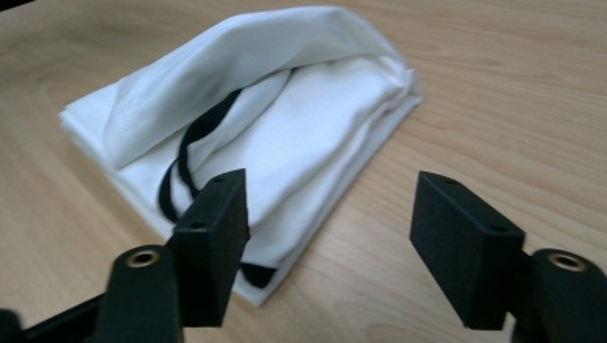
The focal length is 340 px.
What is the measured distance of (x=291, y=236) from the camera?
150 mm

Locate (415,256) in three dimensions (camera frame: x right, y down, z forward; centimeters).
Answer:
(5.1, 3.8, 15.3)

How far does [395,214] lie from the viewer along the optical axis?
169 millimetres

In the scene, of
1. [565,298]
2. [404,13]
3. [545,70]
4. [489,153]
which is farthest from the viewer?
[404,13]

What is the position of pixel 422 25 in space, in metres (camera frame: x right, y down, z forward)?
(0.109, -0.134, 0.312)

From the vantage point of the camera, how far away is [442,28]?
303 millimetres

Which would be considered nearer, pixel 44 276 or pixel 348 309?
pixel 348 309

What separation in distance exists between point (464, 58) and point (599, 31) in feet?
0.384

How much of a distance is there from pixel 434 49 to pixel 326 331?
241mm

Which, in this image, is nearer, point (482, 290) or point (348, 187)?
point (482, 290)

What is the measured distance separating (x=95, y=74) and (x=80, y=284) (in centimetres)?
21.9

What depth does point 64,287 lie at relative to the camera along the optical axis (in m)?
0.156

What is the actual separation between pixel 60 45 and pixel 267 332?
1.256 ft

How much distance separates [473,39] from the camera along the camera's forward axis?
11.21 inches

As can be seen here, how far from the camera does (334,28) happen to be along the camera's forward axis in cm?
19.9

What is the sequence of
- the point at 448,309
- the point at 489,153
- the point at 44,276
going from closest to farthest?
1. the point at 448,309
2. the point at 44,276
3. the point at 489,153

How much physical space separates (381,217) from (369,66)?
9.9 cm

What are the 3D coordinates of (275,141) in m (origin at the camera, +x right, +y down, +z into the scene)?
(-0.015, -0.017, 0.186)

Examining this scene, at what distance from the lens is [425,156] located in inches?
7.69

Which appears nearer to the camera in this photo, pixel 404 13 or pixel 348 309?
pixel 348 309

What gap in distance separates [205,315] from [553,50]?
0.312 meters

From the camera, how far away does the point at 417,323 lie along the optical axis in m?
0.132

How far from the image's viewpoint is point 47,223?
0.184 meters
